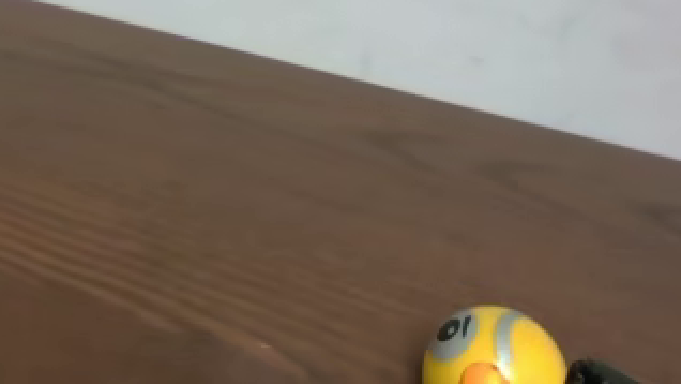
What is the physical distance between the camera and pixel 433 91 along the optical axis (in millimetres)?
617

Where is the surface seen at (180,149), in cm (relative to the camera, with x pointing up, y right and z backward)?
(2.9, -11.0, -46.8)

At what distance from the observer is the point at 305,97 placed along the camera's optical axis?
57.3 centimetres

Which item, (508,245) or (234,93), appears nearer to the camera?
(508,245)

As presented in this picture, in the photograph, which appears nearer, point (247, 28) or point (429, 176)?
point (429, 176)

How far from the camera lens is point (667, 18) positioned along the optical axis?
1.843 ft

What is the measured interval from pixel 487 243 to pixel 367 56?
0.225 meters

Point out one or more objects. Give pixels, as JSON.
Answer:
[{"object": "ball", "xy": [493, 361]}]

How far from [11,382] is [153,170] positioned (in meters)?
0.185

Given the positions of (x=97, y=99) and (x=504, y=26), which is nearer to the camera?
(x=97, y=99)

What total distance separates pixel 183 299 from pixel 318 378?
3.09 inches

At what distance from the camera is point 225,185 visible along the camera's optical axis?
0.445 meters

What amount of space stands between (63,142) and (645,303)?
14.64 inches

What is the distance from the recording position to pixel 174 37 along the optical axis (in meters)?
0.621

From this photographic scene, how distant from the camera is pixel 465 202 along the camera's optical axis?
492 millimetres

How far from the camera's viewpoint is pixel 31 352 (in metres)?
0.299

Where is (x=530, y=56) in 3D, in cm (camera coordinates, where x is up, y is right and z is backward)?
(11.0, 14.9, -59.0)

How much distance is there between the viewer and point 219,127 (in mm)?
504
